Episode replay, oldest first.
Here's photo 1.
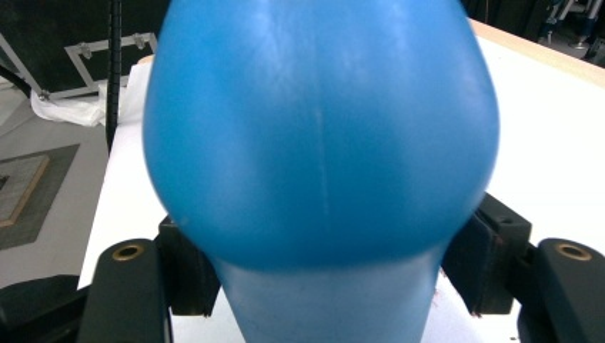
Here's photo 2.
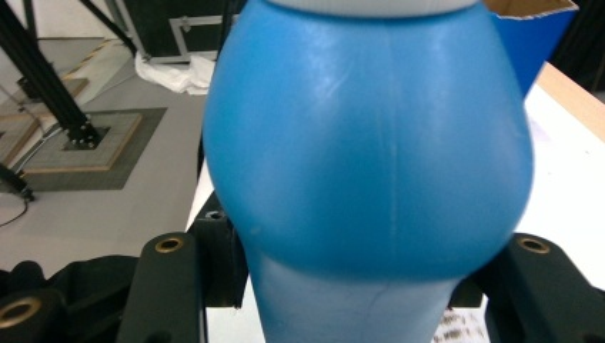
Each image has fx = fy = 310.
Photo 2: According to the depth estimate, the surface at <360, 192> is 5.0 cm from the camera.
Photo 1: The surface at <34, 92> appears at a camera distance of 163.5 cm.
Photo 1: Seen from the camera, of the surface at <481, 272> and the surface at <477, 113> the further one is the surface at <481, 272>.
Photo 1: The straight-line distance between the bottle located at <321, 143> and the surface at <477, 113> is 2.7 cm.
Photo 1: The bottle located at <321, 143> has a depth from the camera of 4.3 cm.
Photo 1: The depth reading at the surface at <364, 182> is 4.5 cm.
